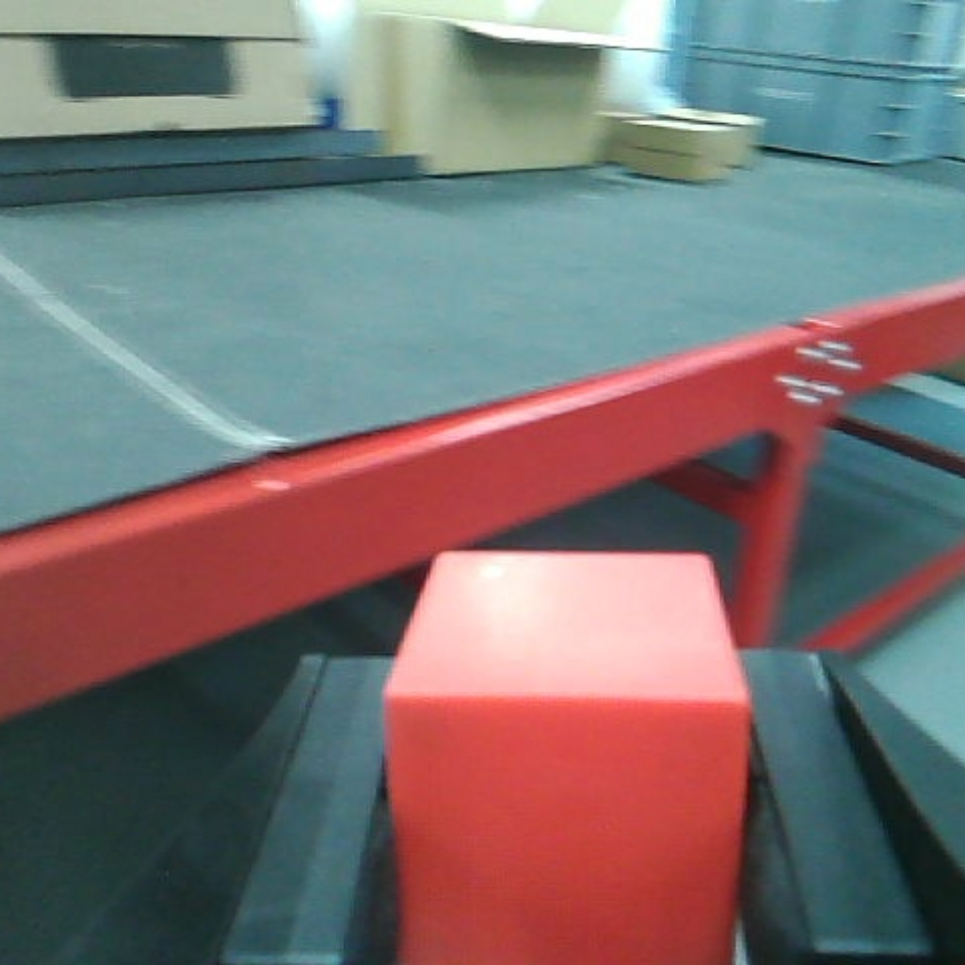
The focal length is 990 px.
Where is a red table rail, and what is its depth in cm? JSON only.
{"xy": [417, 485], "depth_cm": 74.0}
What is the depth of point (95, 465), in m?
0.67
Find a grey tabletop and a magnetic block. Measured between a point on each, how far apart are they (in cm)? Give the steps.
Grey tabletop: pixel (417, 282), depth ≈ 112.4 cm
Magnetic block: pixel (567, 756), depth ≈ 9.2 cm
Gap in the image plane ≈ 26.5 cm
Depth gap = 112.4 − 9.2 = 103.2 cm
Distance = √(gap in the image plane² + depth gap²) = √(26.5² + 103.2²) = 106.5 cm
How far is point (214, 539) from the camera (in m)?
0.64
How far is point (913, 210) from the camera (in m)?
1.80
